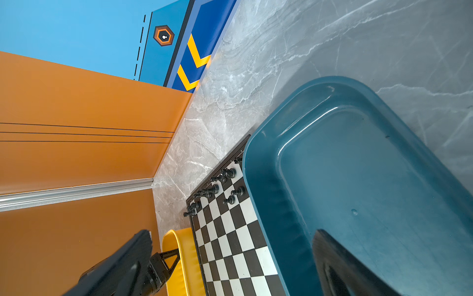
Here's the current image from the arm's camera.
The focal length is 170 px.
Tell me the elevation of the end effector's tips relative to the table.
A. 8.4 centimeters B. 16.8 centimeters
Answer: B
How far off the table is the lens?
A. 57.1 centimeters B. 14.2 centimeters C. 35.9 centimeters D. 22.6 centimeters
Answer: D
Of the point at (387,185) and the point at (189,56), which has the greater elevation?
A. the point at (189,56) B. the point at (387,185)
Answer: A
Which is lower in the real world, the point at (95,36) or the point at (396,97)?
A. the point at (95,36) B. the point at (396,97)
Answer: B
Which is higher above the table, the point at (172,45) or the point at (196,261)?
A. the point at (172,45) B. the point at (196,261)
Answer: A
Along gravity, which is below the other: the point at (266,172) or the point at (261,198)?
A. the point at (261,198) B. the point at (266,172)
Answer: B
